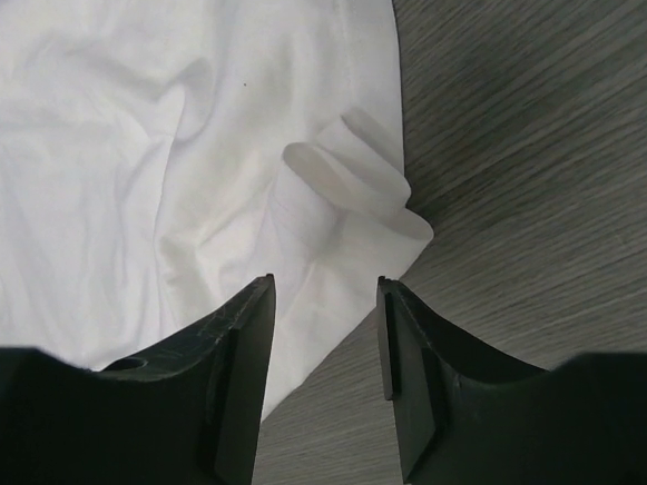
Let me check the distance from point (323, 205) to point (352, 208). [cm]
1.3 cm
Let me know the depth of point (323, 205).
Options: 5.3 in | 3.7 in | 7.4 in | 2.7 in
7.4 in
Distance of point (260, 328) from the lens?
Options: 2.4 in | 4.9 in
4.9 in
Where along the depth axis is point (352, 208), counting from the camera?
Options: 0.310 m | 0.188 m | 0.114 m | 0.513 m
0.188 m
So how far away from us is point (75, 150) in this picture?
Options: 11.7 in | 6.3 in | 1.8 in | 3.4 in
11.7 in
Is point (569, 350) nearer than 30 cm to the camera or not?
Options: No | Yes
Yes
